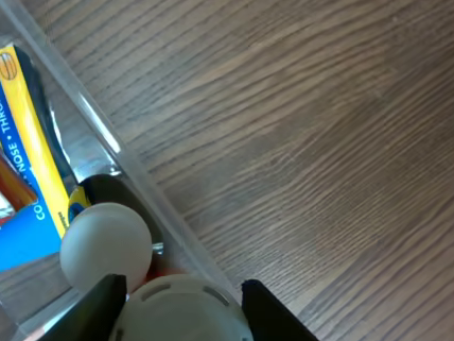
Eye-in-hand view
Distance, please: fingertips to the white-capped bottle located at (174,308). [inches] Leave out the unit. 0.9
